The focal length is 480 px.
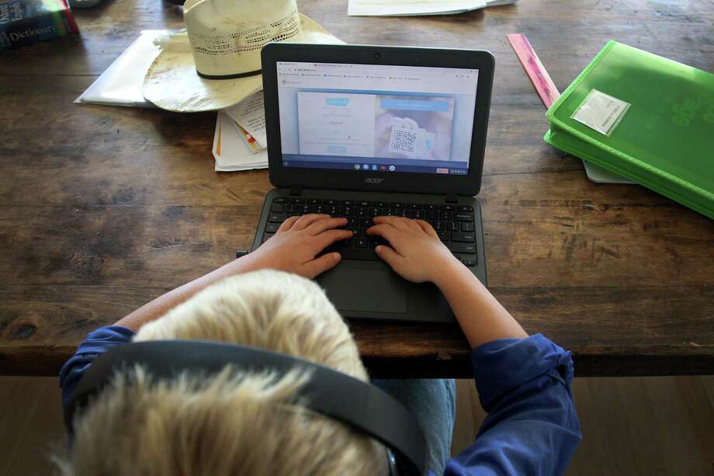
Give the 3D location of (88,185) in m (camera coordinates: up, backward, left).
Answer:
(0.09, -0.84, 0.47)

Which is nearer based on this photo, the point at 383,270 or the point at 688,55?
the point at 383,270

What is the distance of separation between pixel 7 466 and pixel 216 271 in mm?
997

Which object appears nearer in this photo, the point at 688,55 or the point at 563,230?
the point at 563,230

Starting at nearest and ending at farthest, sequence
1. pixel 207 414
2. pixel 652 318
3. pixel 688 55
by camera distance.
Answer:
1. pixel 207 414
2. pixel 652 318
3. pixel 688 55

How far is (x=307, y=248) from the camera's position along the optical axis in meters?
0.70

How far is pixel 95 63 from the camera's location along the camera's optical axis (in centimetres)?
110

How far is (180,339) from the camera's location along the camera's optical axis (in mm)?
315

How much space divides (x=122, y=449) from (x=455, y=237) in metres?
0.55

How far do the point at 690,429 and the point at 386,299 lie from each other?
1039mm

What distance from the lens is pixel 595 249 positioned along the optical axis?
28.6 inches

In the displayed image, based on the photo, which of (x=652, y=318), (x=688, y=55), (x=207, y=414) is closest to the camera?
(x=207, y=414)

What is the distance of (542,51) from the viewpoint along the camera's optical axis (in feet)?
3.55

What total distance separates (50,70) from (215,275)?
2.52ft

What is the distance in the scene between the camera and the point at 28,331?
66 centimetres

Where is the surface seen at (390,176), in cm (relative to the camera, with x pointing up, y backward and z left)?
(10, -78, -6)

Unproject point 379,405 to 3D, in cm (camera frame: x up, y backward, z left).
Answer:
(-11, -32, -1)

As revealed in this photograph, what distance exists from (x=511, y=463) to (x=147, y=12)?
132cm

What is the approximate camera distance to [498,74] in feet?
3.38

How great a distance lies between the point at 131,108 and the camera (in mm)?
977

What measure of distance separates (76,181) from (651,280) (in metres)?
0.95

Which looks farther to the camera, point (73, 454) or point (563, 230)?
point (563, 230)

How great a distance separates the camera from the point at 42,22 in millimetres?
1127
